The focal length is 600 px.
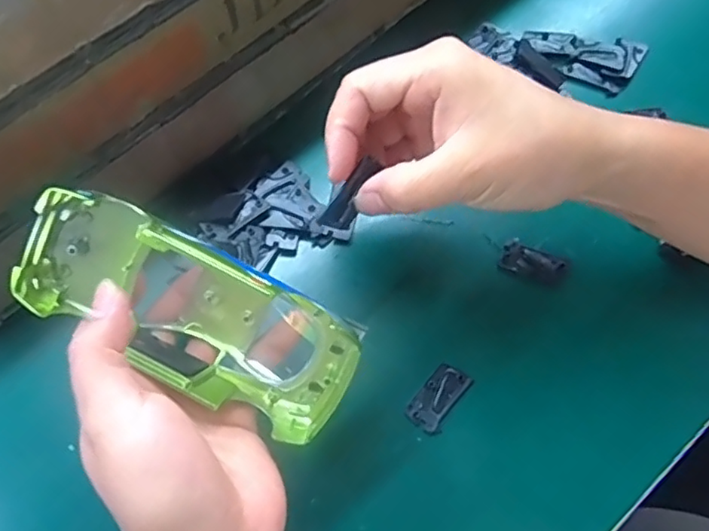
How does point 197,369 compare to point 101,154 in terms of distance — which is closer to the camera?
point 197,369

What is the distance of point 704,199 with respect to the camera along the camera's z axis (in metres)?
0.261

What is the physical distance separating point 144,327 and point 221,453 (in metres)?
0.065

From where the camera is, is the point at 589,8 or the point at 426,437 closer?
the point at 426,437

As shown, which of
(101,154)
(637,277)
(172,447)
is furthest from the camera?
(637,277)

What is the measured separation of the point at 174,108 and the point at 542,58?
21.1 centimetres

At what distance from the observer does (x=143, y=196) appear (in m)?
0.295

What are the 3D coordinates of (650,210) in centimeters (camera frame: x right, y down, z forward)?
(12.6, -2.3, 26.4)

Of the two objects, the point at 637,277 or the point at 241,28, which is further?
the point at 637,277

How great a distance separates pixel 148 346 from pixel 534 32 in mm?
288

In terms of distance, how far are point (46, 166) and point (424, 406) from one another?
20.1 centimetres

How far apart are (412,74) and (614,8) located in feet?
0.752

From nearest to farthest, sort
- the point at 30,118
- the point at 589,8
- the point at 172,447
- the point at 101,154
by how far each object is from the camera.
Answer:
1. the point at 172,447
2. the point at 30,118
3. the point at 101,154
4. the point at 589,8

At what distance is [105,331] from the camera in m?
0.196

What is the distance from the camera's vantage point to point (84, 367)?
190mm

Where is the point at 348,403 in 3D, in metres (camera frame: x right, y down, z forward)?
(-0.003, 0.065, 0.283)

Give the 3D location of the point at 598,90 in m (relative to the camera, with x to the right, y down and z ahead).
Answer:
(0.141, -0.102, 0.360)

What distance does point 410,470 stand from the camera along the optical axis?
28.3 centimetres

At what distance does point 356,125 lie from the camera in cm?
24.0

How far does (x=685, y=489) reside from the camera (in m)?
0.591

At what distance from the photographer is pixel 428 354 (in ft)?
0.989

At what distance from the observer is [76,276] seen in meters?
0.243

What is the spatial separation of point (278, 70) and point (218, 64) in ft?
0.145
